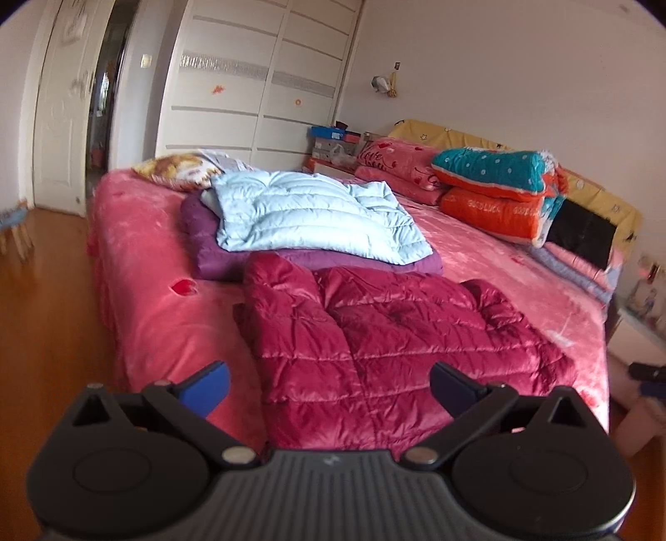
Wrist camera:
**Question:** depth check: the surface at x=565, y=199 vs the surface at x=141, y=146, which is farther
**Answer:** The surface at x=141, y=146.

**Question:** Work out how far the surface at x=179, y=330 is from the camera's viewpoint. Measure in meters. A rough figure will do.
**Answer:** Around 0.34 metres.

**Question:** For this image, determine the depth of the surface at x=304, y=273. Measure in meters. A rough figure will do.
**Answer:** Around 0.40 metres.

